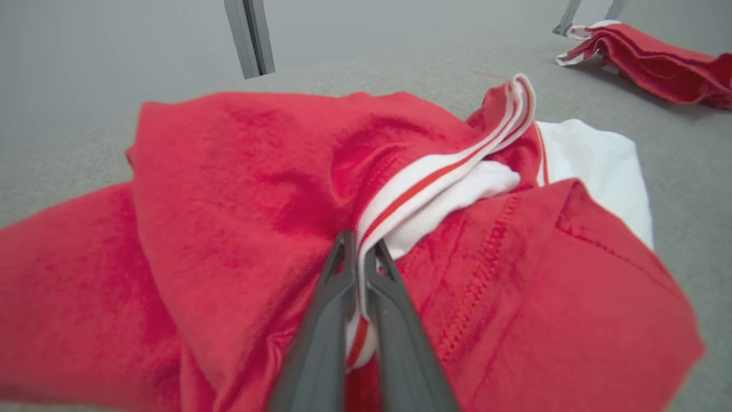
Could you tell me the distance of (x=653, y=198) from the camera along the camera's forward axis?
15.3cm

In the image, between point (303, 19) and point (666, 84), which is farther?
point (303, 19)

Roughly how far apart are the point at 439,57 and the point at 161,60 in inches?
13.38

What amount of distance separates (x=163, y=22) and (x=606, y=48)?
0.47m

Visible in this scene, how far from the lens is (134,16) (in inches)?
11.80

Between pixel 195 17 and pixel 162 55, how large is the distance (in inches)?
2.48

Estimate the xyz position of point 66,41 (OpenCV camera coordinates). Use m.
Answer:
(-0.319, -0.169, 0.278)

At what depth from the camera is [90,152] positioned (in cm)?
16.4

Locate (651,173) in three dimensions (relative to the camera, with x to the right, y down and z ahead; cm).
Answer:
(18.1, -1.6, 16.7)

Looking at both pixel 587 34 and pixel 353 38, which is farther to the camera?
pixel 353 38

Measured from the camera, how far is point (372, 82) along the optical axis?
0.23 meters

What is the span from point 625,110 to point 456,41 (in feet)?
0.56

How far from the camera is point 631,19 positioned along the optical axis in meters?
0.61

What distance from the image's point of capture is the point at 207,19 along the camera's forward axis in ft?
1.14

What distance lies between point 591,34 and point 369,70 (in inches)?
8.15

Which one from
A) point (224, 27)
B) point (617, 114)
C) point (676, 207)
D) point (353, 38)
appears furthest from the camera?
point (353, 38)

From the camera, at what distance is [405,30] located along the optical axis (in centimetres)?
55.0

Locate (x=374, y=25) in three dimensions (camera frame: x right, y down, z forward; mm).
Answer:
(18, -317, 505)

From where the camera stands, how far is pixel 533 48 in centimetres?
29.4

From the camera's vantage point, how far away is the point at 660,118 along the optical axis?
21.2 centimetres

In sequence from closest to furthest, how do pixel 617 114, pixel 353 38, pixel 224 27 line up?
1. pixel 617 114
2. pixel 224 27
3. pixel 353 38

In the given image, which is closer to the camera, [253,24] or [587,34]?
[587,34]

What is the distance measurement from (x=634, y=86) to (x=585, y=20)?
71.5 cm
